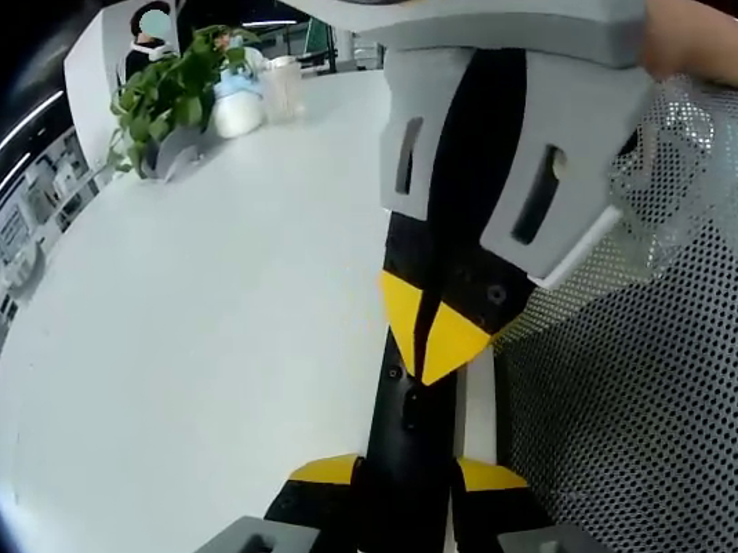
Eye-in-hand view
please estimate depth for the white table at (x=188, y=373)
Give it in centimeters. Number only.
17.4
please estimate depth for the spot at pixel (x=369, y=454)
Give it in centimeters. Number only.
12.1
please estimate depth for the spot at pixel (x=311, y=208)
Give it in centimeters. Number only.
28.2
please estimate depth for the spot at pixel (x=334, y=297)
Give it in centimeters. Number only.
20.4
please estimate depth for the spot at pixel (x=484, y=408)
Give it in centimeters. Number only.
14.0
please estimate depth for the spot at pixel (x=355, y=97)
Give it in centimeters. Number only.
60.9
